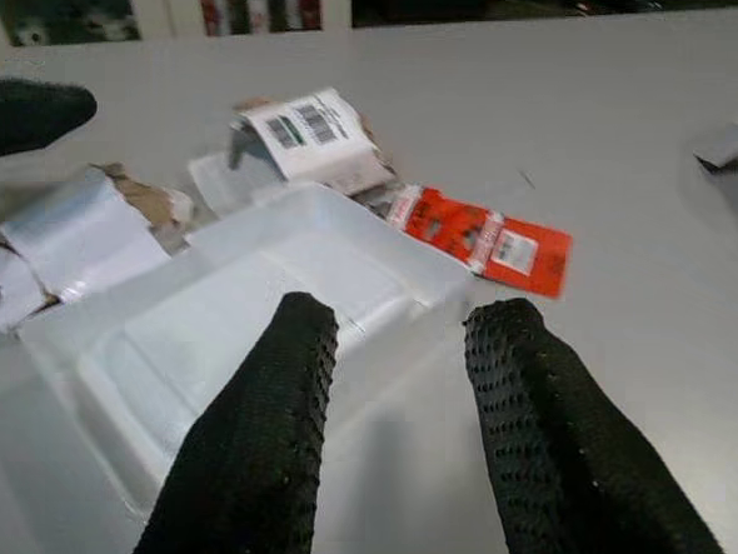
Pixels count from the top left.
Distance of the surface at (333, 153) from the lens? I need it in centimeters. 27.6 cm
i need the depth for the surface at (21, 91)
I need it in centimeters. 20.6 cm
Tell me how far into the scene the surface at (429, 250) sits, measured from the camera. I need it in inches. 8.7 in
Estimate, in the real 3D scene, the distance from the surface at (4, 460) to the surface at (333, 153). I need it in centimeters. 19.8 cm
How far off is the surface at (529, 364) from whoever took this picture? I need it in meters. 0.075 m
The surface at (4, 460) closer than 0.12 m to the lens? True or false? false
